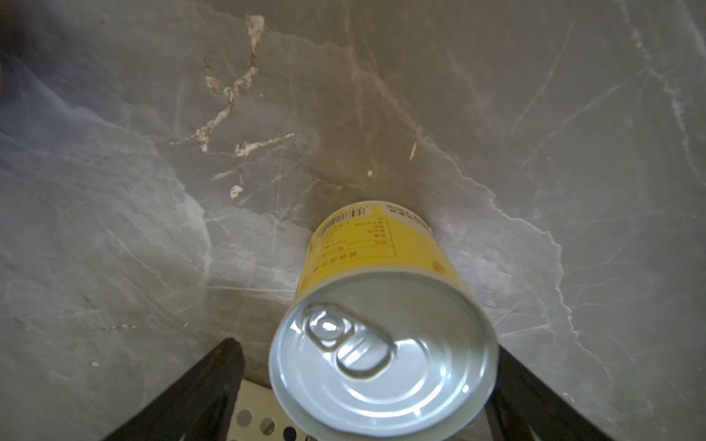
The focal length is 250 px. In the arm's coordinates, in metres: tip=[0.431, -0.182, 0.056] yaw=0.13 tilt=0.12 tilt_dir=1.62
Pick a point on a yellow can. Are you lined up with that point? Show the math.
Yellow can: pixel (383, 352)
Going straight down, the gripper lands at: (355, 352)
Error right in the image ≈ 0.009 m
Error up in the image ≈ 0.013 m
Image right, in the arm's axes = (cos(yaw), sin(yaw)) = (cos(0.13), sin(0.13)) = (0.992, 0.130)
Image up, in the arm's axes = (-sin(yaw), cos(yaw)) = (-0.130, 0.992)
Move = error right · image right + error up · image up = 0.009 · (0.992, 0.130) + 0.013 · (-0.130, 0.992) = (0.007, 0.014) m
Target = tip + move = (0.431, -0.182) + (0.007, 0.014) = (0.438, -0.168) m
Distance to move = √(0.007² + 0.014²) = 0.016 m
Lined up (within 0.02 m)? 0.016 < 0.02, so yes
